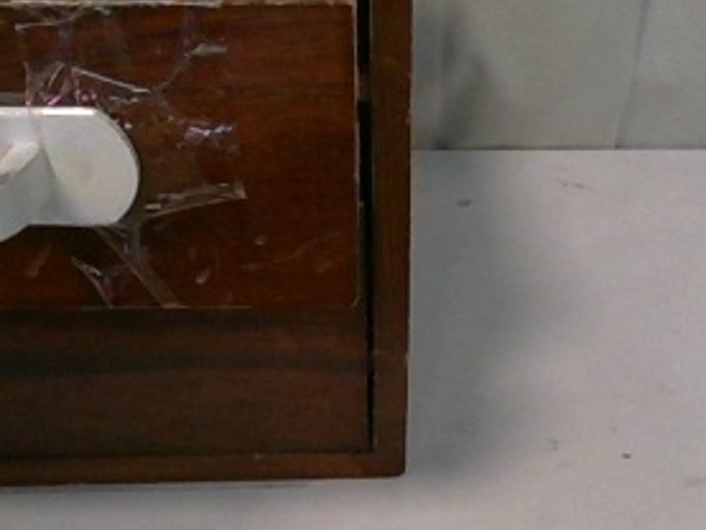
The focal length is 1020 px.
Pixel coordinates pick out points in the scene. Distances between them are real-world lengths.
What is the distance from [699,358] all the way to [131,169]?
0.310 m

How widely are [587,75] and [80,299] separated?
46.2 centimetres

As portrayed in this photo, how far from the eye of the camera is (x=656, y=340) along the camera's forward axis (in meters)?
0.480

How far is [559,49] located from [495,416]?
30.9 cm

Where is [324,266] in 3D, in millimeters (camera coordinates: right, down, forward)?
(-7, 1, 272)

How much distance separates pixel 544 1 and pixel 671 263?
18.9 cm

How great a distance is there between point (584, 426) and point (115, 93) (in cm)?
25.4

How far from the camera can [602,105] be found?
26.55 inches

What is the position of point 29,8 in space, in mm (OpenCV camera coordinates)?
(-74, -58, 240)

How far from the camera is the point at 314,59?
0.245 meters

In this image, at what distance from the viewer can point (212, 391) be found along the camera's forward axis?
366 millimetres

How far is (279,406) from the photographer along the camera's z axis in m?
0.369

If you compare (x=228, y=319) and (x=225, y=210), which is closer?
(x=225, y=210)

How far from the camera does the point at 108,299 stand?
27.7 centimetres

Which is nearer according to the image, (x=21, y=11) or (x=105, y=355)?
(x=21, y=11)

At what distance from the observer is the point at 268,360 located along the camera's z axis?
360mm

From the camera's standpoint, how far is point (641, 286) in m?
0.530

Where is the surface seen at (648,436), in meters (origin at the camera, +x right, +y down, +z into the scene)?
(0.122, 0.071, 0.410)

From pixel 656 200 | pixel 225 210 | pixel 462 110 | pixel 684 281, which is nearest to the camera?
pixel 225 210

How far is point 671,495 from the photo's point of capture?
0.376 m

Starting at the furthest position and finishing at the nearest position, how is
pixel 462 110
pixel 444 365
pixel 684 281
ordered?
1. pixel 462 110
2. pixel 684 281
3. pixel 444 365

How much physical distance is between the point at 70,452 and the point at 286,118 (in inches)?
7.46

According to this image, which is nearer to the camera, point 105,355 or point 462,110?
point 105,355
